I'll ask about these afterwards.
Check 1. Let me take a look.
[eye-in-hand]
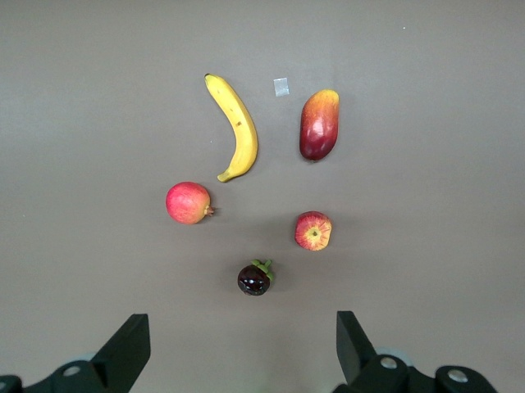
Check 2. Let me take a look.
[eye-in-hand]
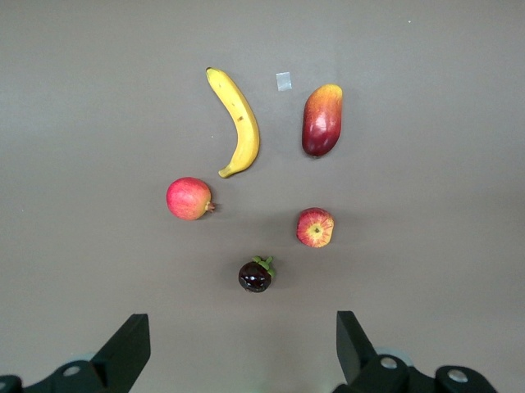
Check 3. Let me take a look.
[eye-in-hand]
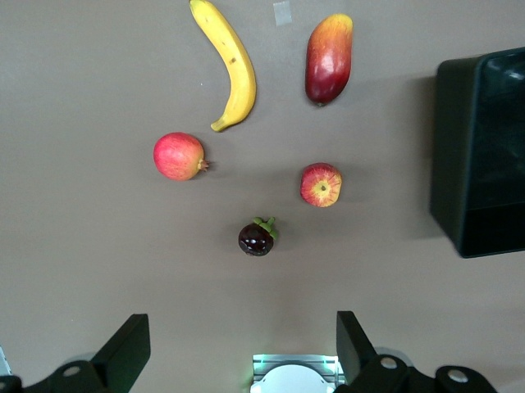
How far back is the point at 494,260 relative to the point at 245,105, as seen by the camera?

3.3 inches

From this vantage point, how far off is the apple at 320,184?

19.0 inches

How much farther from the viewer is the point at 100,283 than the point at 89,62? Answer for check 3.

5.6 inches

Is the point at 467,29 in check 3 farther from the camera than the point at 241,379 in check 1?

Nope

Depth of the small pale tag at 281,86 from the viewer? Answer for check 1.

22.2 inches

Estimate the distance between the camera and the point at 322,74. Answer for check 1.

21.9 inches

